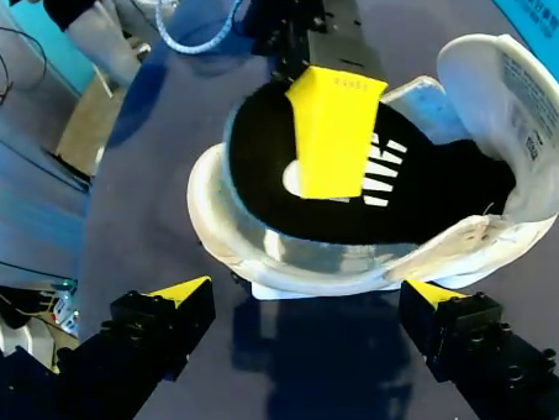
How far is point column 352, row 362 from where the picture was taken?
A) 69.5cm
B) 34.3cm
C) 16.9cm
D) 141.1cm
C)
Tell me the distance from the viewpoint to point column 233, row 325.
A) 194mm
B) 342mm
A)
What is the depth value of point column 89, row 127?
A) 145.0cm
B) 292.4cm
A)
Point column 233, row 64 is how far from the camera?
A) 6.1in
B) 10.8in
B)
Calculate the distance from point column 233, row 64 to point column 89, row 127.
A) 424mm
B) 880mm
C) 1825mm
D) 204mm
C)
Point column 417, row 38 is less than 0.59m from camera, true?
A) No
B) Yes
B)
